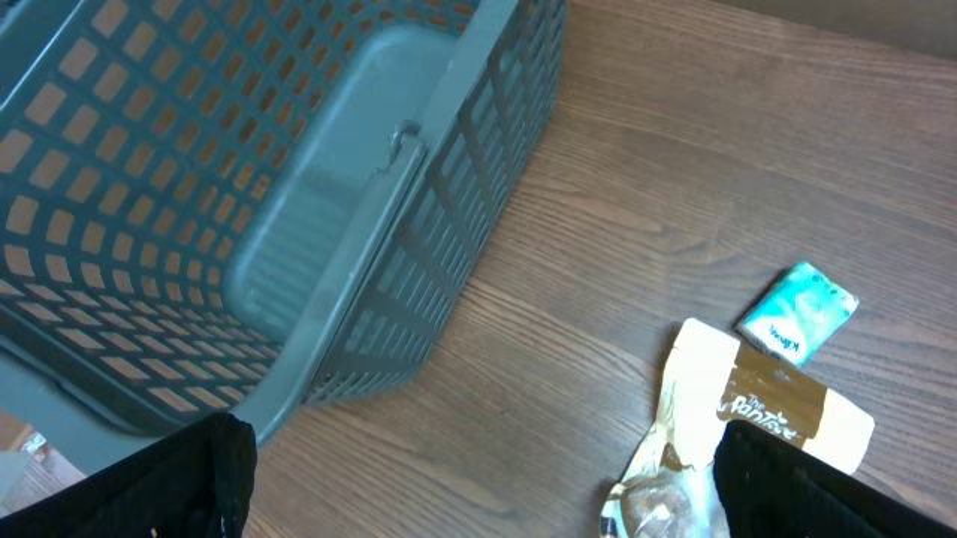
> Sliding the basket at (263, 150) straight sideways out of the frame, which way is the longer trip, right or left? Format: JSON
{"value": "right"}
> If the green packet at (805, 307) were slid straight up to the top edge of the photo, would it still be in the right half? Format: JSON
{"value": "yes"}
